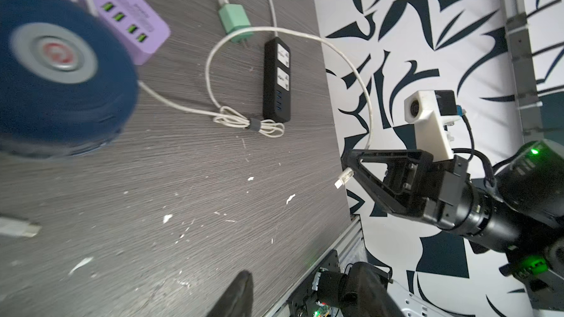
For the fingers to line up with the teal cube adapter, the hand should shift 10.9 cm to the left.
To line the gripper up with the purple plastic power strip in its own frame, it must move 11.6 cm up.
With the gripper as reference, the purple plastic power strip sits to the left.
In the camera picture, the jaws need to travel toward the teal cube adapter by going up.
